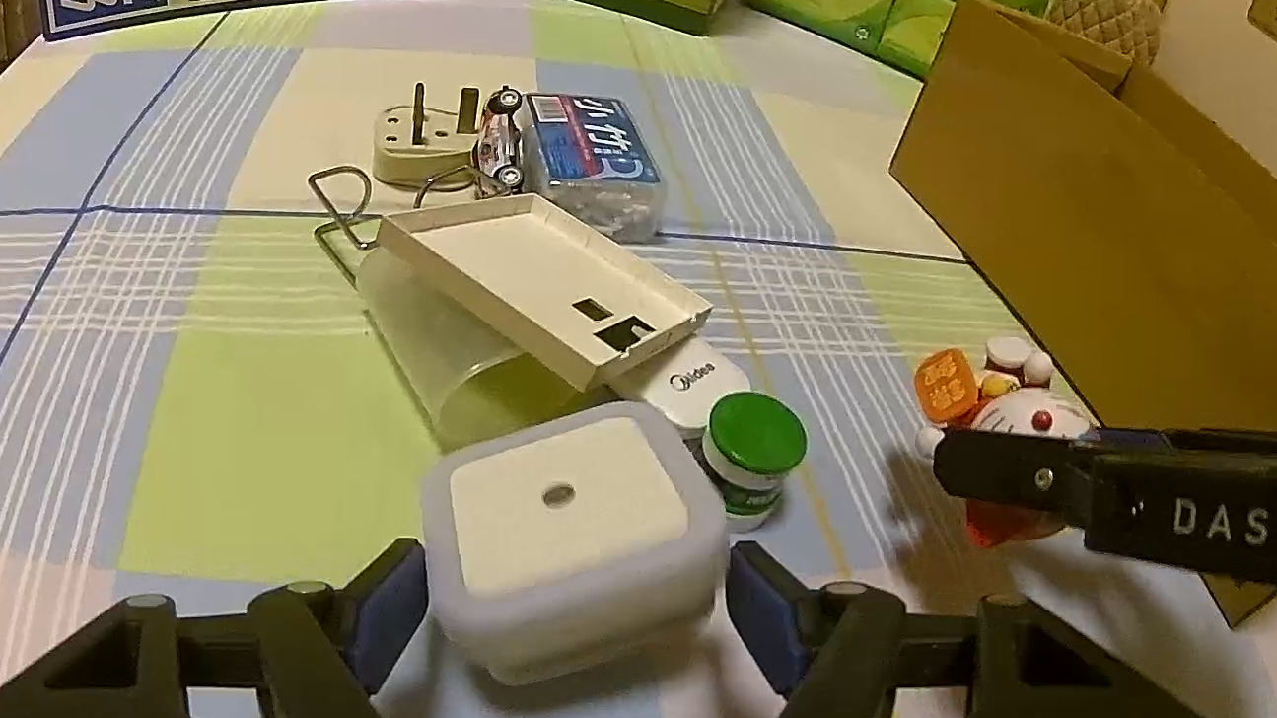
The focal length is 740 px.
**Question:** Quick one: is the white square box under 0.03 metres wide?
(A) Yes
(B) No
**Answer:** B

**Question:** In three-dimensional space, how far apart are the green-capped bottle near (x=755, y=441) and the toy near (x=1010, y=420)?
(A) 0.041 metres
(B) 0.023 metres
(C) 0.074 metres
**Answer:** C

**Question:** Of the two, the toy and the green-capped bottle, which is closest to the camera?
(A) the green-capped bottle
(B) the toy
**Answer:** B

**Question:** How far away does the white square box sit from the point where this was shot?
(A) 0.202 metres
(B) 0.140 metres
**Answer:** B

